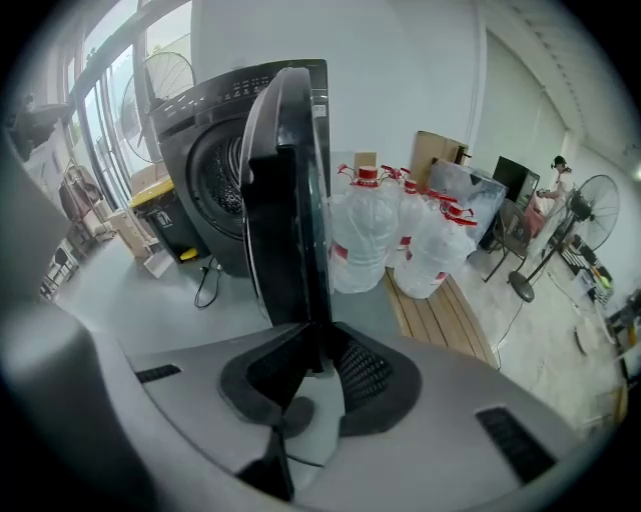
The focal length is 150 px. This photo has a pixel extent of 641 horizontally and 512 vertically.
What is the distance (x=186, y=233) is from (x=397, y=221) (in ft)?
3.88

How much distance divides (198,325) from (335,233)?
0.80 m

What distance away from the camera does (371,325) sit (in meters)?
0.60

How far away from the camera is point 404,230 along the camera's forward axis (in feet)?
2.49

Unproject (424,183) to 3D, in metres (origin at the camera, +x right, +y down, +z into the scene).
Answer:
(0.967, -0.634, 1.244)

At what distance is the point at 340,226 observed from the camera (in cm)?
52.9

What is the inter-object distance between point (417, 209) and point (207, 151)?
92.1cm

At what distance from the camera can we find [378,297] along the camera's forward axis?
27.33 inches

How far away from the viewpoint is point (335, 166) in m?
0.97

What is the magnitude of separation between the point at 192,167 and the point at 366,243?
67.7 cm

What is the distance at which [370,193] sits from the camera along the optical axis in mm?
471

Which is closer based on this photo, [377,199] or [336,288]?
[377,199]

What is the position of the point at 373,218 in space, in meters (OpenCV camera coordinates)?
(0.159, -0.099, 0.473)

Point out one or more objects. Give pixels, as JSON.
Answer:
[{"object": "door", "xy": [284, 190]}]

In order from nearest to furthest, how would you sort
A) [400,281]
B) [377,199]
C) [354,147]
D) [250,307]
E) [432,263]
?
[377,199], [432,263], [250,307], [400,281], [354,147]

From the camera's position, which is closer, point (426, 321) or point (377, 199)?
point (377, 199)

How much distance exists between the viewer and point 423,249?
0.61 meters

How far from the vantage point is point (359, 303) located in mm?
673
